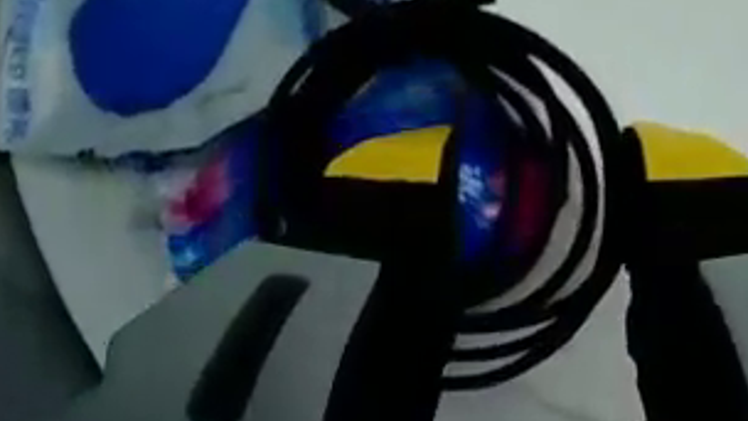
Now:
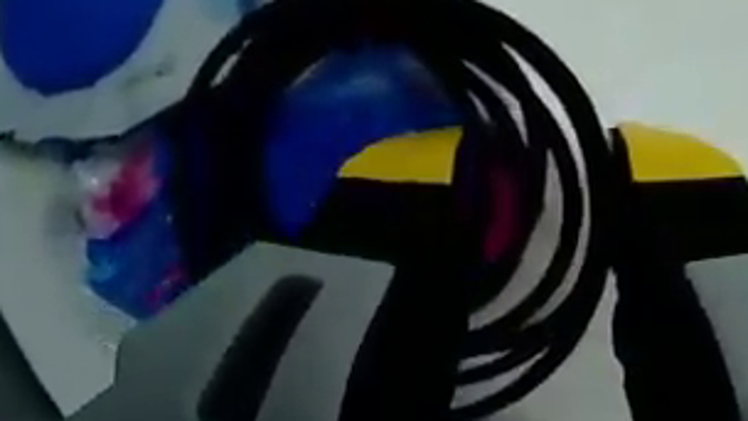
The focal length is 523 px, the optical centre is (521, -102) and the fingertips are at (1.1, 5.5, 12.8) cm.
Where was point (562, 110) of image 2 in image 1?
[584, 112]
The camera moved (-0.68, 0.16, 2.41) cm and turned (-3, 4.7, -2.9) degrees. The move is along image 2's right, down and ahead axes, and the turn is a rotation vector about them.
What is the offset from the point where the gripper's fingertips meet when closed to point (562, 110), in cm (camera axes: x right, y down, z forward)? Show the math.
In image 1: (584, 112)
Lens distortion: small
Without the rotation = (584, 112) rotated by (3, -4.7, 2.9) degrees = (530, 81)
Parallax in x = 530 − 562 = -32 px
Pixels from centre = 530 − 521 = 9 px
Depth = (focal length × move right − pixels from centre × move ahead) / parallax = (523 × (-0.68) − 9 × 2.41) / (-32) = (-355.64 − 21.69) / (-32) = -377.33 / (-32) = 11.8 cm
Right of the camera ≈ 1.0 cm
Down from the camera ≈ 5.1 cm
From the fingertips = (right, down, depth) − fingertips = (1.0, 5.1, 11.8) − (1.1, 5.5, 12.8) = (-0.1, -0.4, -1.0) cm
Would closing now pinch that exact spot? yes
